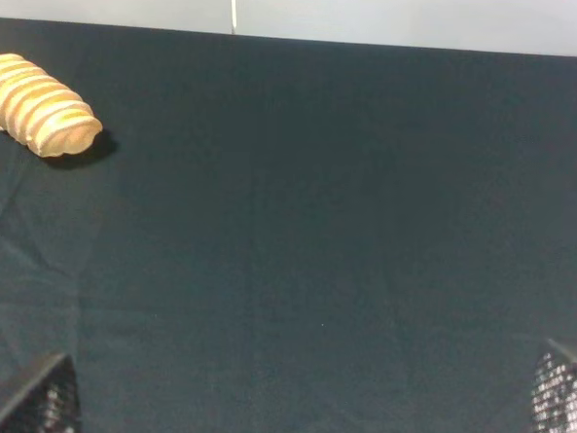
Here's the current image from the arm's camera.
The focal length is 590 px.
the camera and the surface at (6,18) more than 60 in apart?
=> no
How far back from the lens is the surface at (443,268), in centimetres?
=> 44.3
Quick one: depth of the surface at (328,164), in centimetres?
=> 51.0
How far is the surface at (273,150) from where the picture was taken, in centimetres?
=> 51.8
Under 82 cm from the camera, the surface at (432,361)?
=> yes
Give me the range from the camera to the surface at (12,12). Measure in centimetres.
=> 65.3
